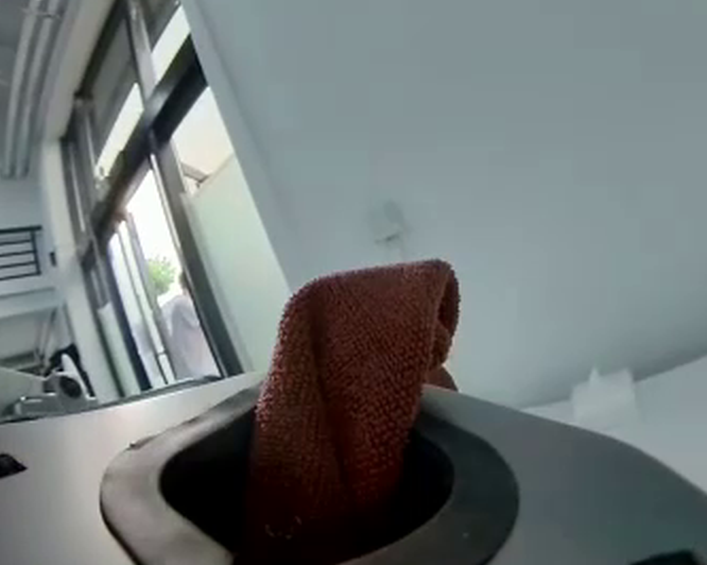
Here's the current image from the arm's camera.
[INFO] depth order pixel <194, 279> vs pixel <151, 224> - farther: Pixel <151, 224>.
[INFO] depth order pixel <516, 147> vs pixel <66, 362> - farther: Pixel <66, 362>.
[INFO] sensor-to-pixel <219, 270> distance: 1.67 m.
[INFO] pixel <149, 381> or pixel <58, 287> farther away: Pixel <58, 287>.
[INFO] 3D distance between pixel <151, 224> and pixel <66, 362>: 2.01 m.
[INFO] pixel <219, 270> / pixel <58, 287> distance: 2.97 m.
